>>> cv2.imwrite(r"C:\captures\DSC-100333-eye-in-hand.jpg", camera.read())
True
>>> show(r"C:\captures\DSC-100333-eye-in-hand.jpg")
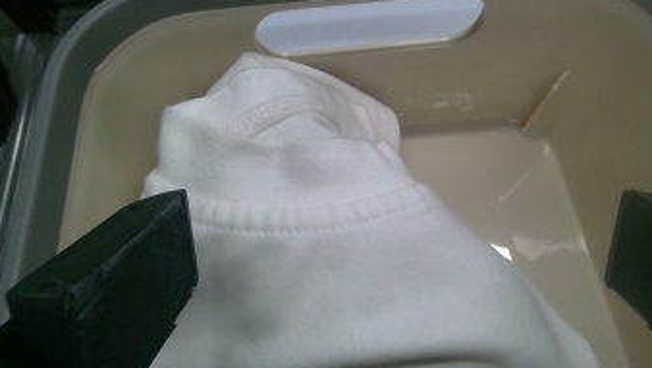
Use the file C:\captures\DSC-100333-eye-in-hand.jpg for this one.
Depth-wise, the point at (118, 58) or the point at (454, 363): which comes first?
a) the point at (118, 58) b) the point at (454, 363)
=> b) the point at (454, 363)
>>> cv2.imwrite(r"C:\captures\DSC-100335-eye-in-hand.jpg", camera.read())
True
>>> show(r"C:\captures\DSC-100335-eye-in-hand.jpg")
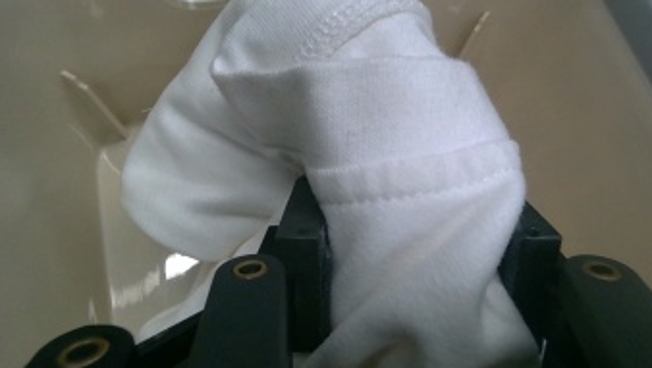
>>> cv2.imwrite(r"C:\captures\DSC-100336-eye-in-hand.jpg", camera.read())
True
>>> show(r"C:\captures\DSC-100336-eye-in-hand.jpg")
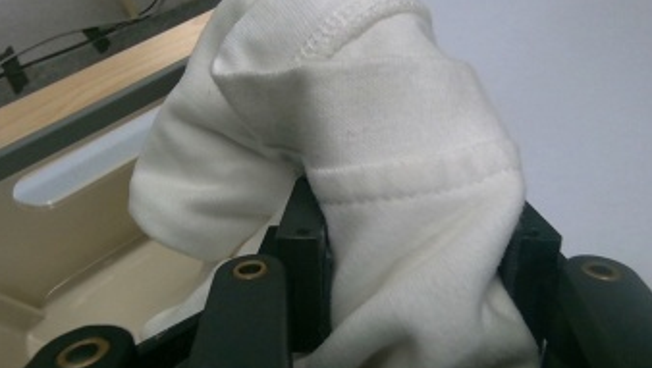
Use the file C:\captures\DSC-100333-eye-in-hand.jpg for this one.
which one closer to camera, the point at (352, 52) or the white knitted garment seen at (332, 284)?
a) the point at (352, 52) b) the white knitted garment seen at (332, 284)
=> b) the white knitted garment seen at (332, 284)
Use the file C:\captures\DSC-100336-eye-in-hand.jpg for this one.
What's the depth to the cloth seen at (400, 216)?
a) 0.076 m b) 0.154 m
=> a) 0.076 m
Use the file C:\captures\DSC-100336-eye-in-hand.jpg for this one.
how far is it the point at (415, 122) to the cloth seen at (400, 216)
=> 0.018 m.
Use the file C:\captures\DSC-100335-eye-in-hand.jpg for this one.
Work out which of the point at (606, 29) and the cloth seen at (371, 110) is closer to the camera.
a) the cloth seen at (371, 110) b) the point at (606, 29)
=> a) the cloth seen at (371, 110)
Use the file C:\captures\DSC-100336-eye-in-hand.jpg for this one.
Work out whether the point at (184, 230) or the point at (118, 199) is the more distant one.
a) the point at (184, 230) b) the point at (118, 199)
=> b) the point at (118, 199)
